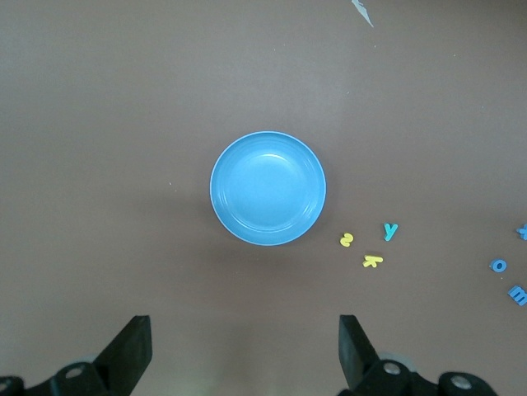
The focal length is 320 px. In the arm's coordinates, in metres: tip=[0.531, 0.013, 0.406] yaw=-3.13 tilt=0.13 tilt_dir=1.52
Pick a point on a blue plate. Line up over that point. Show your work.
Blue plate: at (268, 181)
Where the gripper would land: (261, 185)
Offset right in the image ≈ 0.011 m
Offset up in the image ≈ 0.008 m
Image right, in the arm's axes = (cos(yaw), sin(yaw)) = (cos(-3.13), sin(-3.13)) = (-1.000, -0.012)
Image up, in the arm's axes = (-sin(yaw), cos(yaw)) = (0.012, -1.000)
Move = offset right · image right + offset up · image up = 0.011 · (-1.000, -0.012) + 0.008 · (0.012, -1.000) = (-0.011, -0.008) m
Target = tip + move = (0.531, 0.013) + (-0.011, -0.008) = (0.520, 0.005) m
Length of the move = √((-0.011)² + (-0.008)²) = 0.014 m
Lined up already (within 0.02 m)? 0.014 < 0.02, so yes
